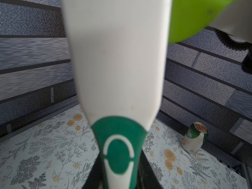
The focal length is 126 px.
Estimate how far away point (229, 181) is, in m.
0.458
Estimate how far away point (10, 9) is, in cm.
31.8
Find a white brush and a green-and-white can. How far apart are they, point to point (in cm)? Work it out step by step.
White brush: at (116, 43), depth: about 4.5 cm
Green-and-white can: at (195, 137), depth: about 48.7 cm
Offset across the image: about 37.6 cm
Depth offset = 48.7 - 4.5 = 44.2 cm
Straight-line distance = sqrt(offset across the image^2 + depth offset^2) = sqrt(37.6^2 + 44.2^2) = 58.0 cm
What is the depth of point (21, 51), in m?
0.374
